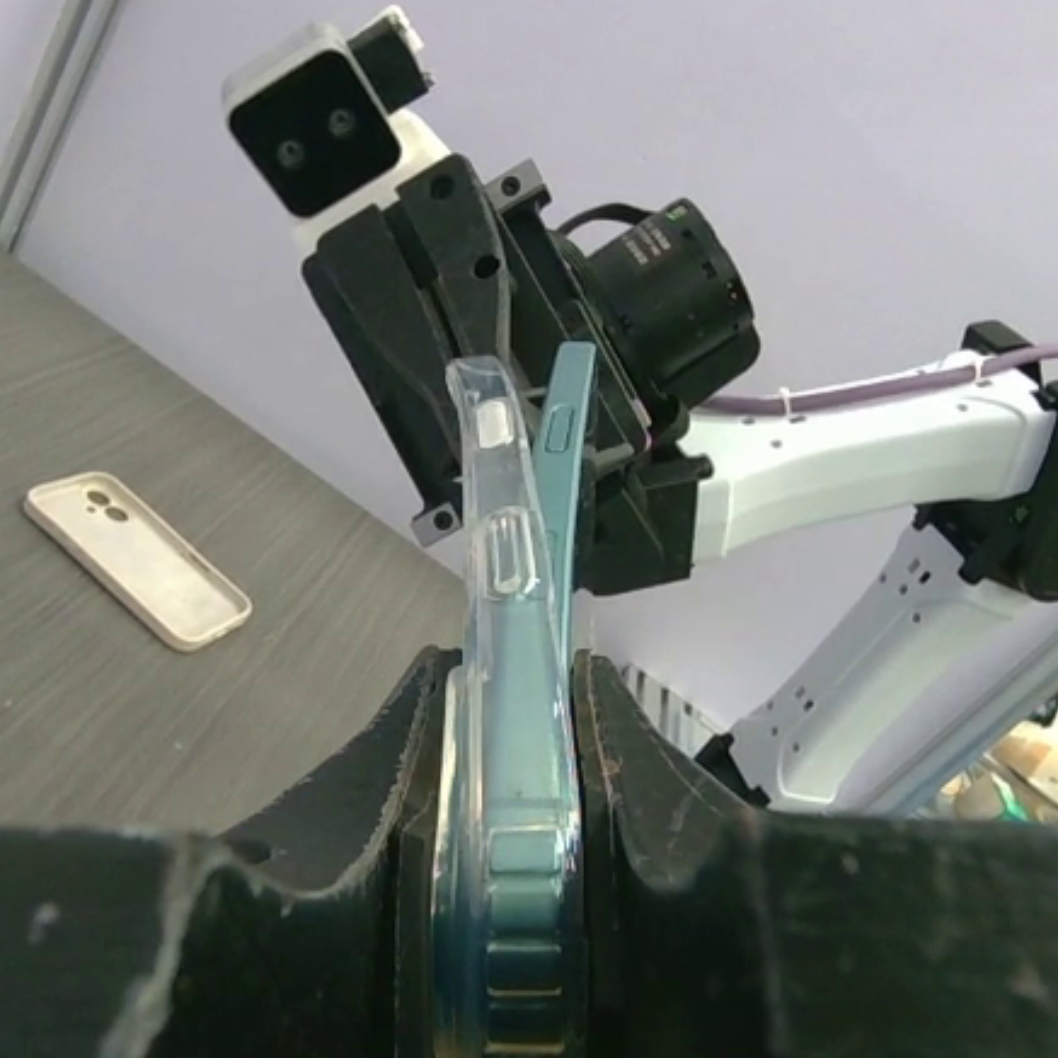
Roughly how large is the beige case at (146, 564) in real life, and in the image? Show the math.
True size ≈ 14.8 cm
Edge pixels: (57, 482), (222, 635)
Size in pixels = √((222 − 57)² + (635 − 482)²) = 225 px
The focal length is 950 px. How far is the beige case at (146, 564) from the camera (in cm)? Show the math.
Distance = focal length × true size ÷ size in pixels = 950 × 14.8 ÷ 225 = 62.5 cm
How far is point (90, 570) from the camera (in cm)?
58.0
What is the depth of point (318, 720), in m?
0.61
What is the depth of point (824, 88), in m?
0.73
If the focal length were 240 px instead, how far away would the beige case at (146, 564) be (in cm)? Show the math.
Distance = focal length × true size ÷ size in pixels = 240 × 14.8 ÷ 225 = 15.8 cm
